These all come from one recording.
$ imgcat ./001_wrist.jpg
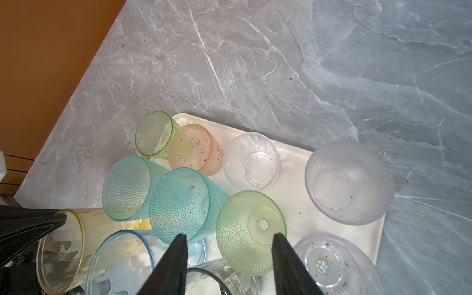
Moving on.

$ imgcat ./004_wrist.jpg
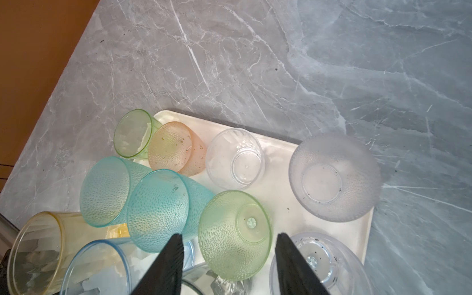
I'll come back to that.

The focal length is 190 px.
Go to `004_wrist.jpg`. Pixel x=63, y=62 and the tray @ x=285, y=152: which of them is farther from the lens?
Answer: Pixel x=63, y=62.
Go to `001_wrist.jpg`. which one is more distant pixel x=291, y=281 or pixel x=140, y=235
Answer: Pixel x=140, y=235.
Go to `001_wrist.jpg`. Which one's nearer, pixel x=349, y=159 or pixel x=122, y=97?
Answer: Pixel x=349, y=159.
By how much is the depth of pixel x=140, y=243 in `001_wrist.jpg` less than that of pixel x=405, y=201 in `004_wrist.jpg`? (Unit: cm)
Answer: 3.6 cm.
